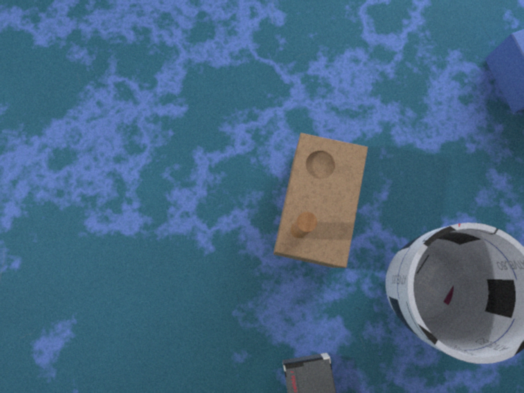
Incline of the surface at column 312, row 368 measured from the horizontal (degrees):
0 degrees
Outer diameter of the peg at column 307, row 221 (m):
0.010 metres
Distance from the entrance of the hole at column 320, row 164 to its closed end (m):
0.003 metres
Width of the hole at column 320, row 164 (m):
0.019 metres
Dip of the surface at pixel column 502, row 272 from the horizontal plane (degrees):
86 degrees
